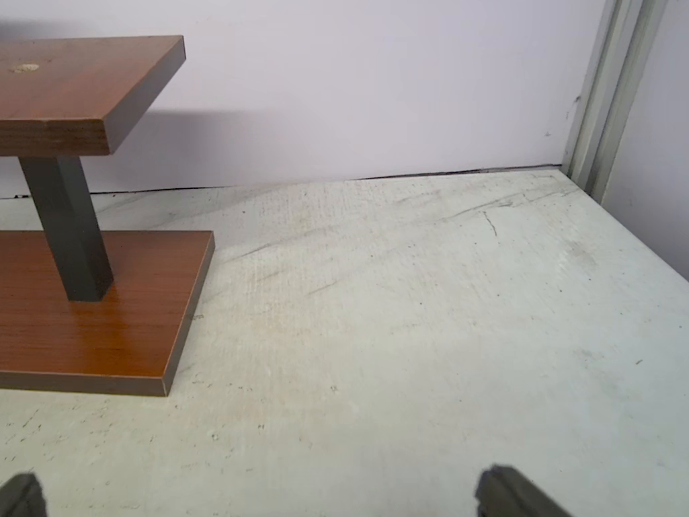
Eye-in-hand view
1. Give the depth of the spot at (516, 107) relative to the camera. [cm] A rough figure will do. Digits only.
48
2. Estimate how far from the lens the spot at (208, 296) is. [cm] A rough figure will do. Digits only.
33
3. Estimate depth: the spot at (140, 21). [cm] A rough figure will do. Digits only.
38
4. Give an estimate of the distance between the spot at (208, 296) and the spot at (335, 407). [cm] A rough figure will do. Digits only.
13
